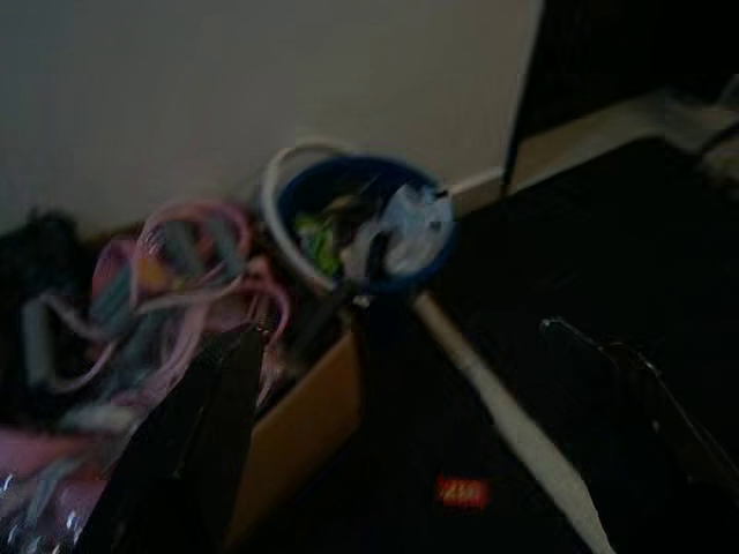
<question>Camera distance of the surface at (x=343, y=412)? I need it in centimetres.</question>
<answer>76.0</answer>
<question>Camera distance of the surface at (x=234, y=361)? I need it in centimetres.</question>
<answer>8.8</answer>
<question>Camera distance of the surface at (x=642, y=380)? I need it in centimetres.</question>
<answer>8.0</answer>
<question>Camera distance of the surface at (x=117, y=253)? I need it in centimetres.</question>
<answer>62.5</answer>
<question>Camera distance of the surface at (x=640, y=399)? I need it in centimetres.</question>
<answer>7.8</answer>
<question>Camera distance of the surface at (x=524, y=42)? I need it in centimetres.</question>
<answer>92.3</answer>
